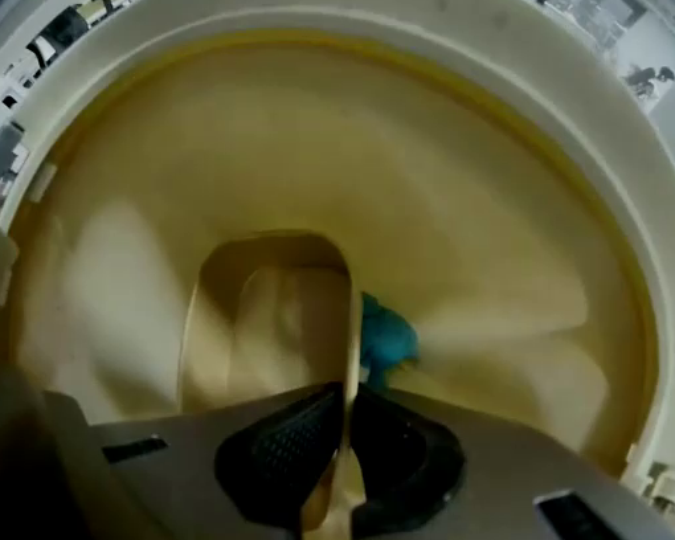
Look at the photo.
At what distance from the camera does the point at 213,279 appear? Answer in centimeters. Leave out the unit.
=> 19.8
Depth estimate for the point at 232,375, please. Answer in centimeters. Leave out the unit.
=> 18.8
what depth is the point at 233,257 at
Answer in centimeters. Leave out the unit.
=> 21.4
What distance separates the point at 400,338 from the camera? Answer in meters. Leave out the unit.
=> 0.251
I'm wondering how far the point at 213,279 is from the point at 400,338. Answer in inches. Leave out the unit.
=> 9.4
